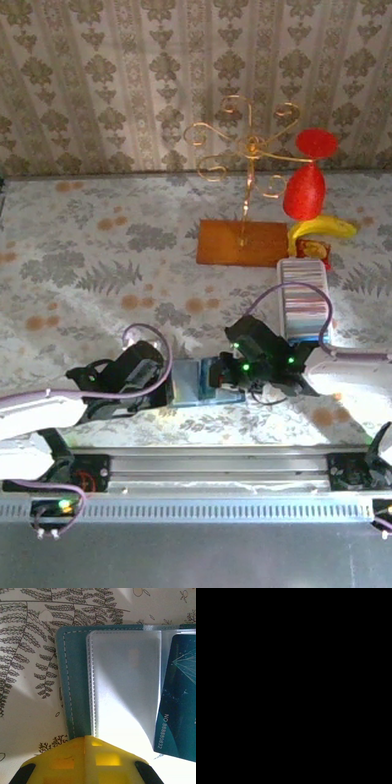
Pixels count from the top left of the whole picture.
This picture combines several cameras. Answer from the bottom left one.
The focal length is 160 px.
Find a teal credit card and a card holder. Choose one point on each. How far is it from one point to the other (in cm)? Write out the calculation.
Teal credit card: at (186, 698), depth ≈ 10.2 cm
Card holder: at (72, 678), depth ≈ 8.8 cm
Offset in the image plane ≈ 7.4 cm
Depth offset = 10.2 - 8.8 = 1.4 cm
Straight-line distance = √(offset in the image plane² + depth offset²) = √(7.4² + 1.4²) = 7.5 cm
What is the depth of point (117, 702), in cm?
9.7
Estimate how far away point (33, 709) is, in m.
0.08
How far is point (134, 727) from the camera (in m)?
0.11
